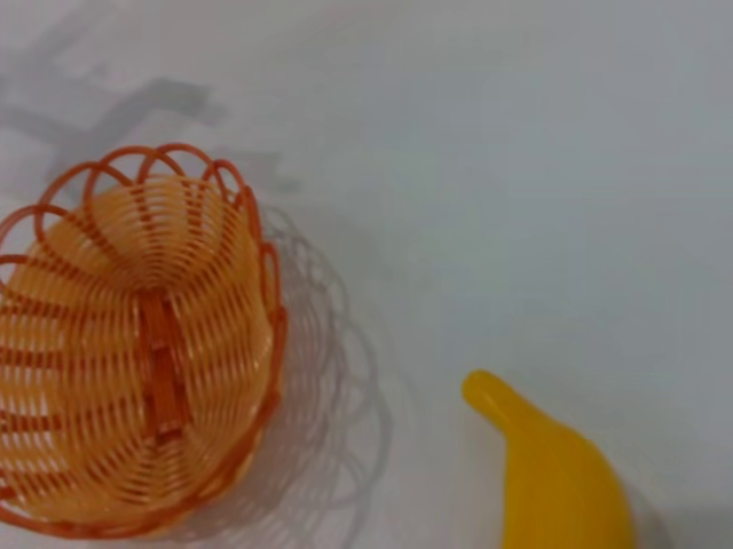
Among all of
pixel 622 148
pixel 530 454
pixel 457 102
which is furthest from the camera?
pixel 457 102

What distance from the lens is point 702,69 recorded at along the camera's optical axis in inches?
12.75

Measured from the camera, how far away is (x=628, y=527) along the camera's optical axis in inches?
7.72

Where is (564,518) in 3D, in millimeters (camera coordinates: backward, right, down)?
(-191, 52, 67)

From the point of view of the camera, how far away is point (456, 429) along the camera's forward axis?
24.0cm

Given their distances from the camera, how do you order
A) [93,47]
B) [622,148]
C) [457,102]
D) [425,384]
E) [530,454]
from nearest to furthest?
[530,454] → [425,384] → [622,148] → [457,102] → [93,47]

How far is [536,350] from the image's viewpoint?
0.252m

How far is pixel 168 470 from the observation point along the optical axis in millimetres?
248

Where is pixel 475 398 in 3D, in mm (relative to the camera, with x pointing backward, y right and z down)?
(-237, 35, 42)

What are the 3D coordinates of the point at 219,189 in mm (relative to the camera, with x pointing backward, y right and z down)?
(-302, -67, -38)

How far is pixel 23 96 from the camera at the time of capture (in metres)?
0.476

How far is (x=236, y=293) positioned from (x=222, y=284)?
13mm

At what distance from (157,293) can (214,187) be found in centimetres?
5.4

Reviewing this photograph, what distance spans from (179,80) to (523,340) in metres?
0.293

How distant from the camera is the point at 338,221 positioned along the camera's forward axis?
0.320 m

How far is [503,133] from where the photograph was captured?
1.084ft

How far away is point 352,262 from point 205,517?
0.118 m

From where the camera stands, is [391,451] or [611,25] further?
[611,25]

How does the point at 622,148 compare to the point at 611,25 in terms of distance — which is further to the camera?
the point at 611,25

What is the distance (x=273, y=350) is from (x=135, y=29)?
356 mm

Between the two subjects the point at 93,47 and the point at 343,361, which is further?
the point at 93,47

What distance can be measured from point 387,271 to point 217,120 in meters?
0.167

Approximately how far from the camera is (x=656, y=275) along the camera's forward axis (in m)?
0.259
